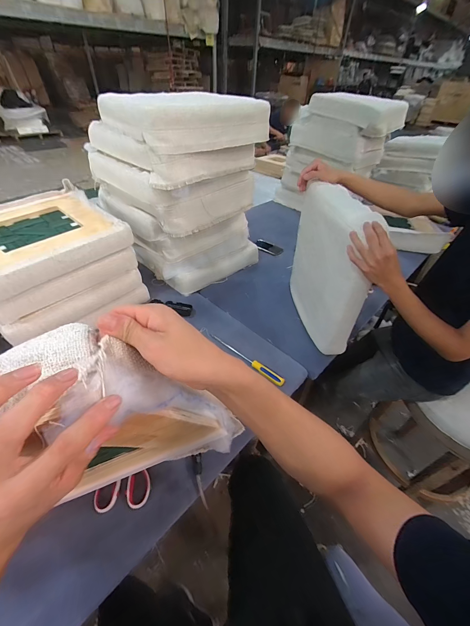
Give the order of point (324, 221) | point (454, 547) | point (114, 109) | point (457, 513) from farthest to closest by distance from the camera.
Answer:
point (457, 513) > point (114, 109) > point (324, 221) > point (454, 547)

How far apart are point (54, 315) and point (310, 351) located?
32.70 inches

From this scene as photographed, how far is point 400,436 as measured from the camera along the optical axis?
5.039ft

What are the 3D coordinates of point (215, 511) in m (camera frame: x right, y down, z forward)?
(-0.088, 0.913, 1.236)

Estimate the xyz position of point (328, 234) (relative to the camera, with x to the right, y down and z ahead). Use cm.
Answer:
(27.0, -22.8, 77.3)

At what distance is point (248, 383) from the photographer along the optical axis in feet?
0.90

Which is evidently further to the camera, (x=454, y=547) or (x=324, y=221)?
(x=324, y=221)

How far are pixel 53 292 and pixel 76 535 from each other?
61.5 centimetres

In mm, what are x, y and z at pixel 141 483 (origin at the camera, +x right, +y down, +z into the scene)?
(-215, 394, 618)

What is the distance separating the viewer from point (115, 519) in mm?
572

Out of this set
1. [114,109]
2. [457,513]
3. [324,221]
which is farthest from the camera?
[457,513]

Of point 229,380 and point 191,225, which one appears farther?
point 191,225

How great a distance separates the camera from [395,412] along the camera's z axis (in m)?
1.48

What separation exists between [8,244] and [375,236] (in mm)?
1015

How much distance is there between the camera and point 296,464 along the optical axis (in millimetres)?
325

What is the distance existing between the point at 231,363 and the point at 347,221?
1.904ft

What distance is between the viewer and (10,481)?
0.18 metres

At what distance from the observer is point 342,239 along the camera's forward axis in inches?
27.45

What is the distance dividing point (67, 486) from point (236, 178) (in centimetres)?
105.8

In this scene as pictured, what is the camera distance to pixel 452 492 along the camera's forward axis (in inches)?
44.09

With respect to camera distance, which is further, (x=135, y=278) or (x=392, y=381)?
(x=135, y=278)

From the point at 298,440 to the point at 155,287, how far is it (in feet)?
3.10

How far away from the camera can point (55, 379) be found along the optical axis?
0.649 ft
